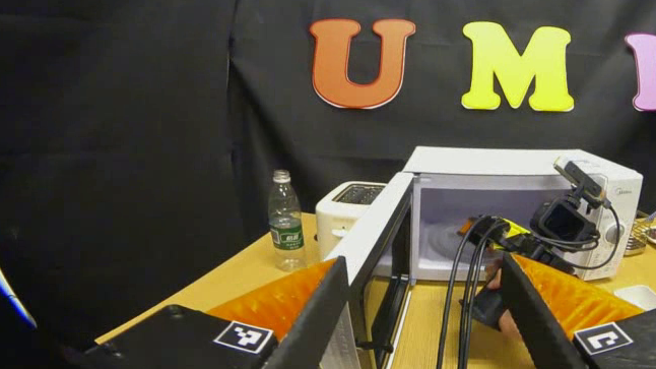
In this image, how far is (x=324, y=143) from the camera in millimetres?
922

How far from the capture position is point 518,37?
0.70 metres

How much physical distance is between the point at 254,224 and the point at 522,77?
0.97 meters

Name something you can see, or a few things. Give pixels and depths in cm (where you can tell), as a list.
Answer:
- white toaster [351,204]: 56.0 cm
- plastic bottle [285,223]: 58.7 cm
- white microwave [519,164]
- white dish [639,296]: 30.7 cm

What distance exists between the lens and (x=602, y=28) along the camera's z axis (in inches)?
23.24

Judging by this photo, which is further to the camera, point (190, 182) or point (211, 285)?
point (190, 182)

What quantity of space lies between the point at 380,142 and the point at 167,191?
622 millimetres

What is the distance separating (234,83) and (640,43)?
128.6 cm

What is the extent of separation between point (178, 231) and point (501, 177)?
0.84m

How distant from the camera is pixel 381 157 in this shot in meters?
0.89

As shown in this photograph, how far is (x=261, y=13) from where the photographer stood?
33.99 inches

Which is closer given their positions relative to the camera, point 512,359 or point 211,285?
point 512,359

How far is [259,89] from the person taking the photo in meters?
0.92

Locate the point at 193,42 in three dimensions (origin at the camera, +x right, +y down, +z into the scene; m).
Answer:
(-0.408, -0.404, 0.780)

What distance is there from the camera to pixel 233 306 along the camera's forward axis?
11.8 centimetres

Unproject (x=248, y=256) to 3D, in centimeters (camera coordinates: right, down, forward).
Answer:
(-17.7, 17.7, 67.1)

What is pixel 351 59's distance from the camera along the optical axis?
2.819ft

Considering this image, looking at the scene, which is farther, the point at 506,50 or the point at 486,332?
the point at 506,50
